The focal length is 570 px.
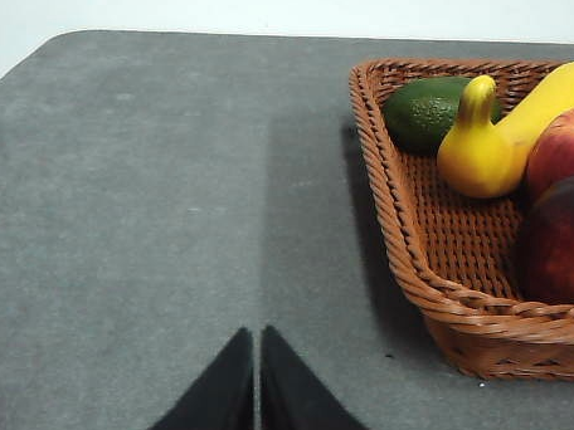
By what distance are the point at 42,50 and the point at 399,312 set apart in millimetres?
538

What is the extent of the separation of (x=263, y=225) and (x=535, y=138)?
0.570 ft

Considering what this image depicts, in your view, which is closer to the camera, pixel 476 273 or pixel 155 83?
pixel 476 273

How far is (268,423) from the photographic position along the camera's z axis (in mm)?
108

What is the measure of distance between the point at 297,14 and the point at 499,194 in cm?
42.0

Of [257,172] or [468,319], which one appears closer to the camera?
[468,319]

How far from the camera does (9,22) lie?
2.235 feet

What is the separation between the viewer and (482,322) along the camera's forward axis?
0.719ft

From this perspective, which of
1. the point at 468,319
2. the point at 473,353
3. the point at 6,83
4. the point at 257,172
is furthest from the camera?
the point at 6,83

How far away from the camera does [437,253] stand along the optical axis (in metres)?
0.331

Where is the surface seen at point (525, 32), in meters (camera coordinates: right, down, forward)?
(0.291, -0.224, 0.716)

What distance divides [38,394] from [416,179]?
0.271 m

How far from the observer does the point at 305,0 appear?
681 millimetres

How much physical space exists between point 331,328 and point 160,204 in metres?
0.152

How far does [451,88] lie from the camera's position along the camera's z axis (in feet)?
1.356

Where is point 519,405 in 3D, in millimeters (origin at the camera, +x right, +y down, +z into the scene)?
(101, 84, 258)

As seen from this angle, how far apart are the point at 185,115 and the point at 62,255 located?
209 mm

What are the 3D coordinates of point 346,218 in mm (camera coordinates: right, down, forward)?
(39, 2, 374)

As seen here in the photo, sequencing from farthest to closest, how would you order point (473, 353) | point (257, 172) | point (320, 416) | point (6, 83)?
point (6, 83), point (257, 172), point (473, 353), point (320, 416)

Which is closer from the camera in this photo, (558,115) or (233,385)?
(233,385)

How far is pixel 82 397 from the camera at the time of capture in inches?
9.76

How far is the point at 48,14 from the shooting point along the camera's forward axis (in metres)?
0.677

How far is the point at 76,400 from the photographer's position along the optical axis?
0.247 m
